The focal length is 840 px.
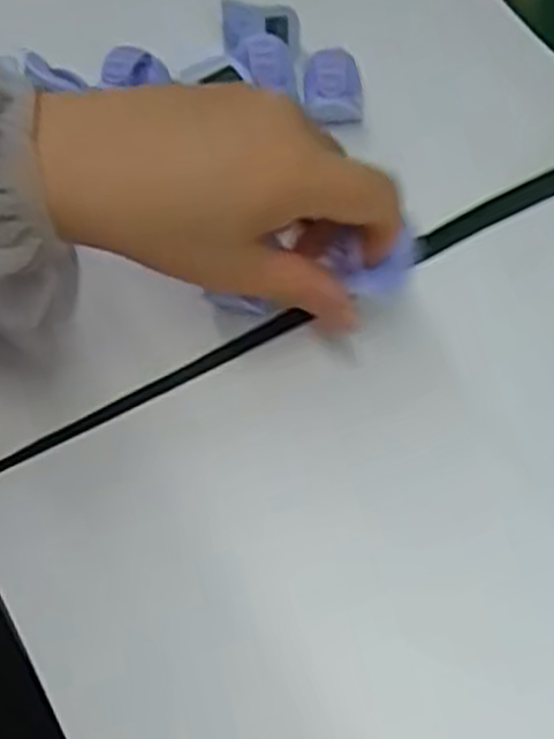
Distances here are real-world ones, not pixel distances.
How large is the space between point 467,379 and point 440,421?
0.95 inches

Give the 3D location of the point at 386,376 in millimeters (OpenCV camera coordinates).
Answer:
(51, 4, 378)

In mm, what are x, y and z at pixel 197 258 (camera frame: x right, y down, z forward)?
(-27, -39, 316)

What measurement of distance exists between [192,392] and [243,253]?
0.261 ft

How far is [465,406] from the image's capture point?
380mm

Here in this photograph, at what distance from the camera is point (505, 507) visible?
0.395 metres

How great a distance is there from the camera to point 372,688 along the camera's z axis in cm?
42.2

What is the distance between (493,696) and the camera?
0.409 metres

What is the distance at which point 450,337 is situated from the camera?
37.4 cm

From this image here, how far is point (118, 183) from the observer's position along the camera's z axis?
0.298 m

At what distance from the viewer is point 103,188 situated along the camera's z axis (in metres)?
0.298

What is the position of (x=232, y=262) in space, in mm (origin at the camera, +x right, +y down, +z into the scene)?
(-15, -38, 319)

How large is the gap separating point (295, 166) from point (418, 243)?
11.3 cm

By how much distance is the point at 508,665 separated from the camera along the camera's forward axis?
40.6 centimetres

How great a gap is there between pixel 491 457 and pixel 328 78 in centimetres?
19.7

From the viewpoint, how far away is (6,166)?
28.3cm
